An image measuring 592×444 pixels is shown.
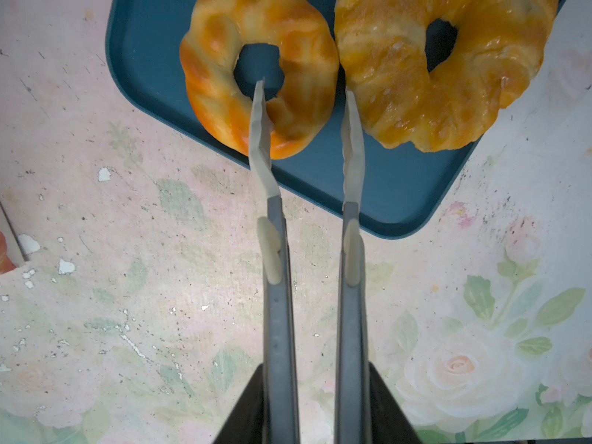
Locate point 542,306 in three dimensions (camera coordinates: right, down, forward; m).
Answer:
(0.248, 0.079, 0.232)

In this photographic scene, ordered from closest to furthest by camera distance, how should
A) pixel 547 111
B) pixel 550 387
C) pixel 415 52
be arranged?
pixel 415 52 → pixel 547 111 → pixel 550 387

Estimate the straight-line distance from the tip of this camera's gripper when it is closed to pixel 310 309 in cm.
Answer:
15.4

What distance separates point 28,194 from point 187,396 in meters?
0.232

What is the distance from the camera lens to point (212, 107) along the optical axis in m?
0.168

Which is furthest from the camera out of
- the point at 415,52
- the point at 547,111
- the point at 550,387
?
the point at 550,387

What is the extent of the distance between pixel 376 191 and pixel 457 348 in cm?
18.3

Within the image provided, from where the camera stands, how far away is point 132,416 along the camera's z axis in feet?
0.935

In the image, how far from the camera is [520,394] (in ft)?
0.845

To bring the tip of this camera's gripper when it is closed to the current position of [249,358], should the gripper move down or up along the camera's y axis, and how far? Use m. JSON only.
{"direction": "down", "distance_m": 0.079}

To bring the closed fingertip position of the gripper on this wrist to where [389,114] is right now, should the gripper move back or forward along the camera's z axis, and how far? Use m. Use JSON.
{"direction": "forward", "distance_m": 0.070}

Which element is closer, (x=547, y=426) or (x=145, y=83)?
(x=145, y=83)

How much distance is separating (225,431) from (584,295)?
1.138ft

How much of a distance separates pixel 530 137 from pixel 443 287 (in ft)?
0.460

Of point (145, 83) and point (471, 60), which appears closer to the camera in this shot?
point (471, 60)

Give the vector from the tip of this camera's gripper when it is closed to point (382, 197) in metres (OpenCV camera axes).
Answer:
(0.070, -0.074, 0.120)

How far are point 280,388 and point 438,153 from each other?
203 millimetres

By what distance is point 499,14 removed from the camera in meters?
0.147

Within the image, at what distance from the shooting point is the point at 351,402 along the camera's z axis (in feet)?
0.224

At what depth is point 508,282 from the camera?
0.746 ft

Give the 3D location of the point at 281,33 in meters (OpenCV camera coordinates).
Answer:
(-0.009, -0.110, 0.162)

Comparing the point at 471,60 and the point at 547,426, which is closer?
the point at 471,60

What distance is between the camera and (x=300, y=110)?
0.552 feet

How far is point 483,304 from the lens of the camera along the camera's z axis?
0.768ft

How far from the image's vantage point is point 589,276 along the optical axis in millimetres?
222

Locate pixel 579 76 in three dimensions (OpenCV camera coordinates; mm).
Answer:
(223, -108, 186)

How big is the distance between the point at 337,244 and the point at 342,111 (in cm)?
10.4
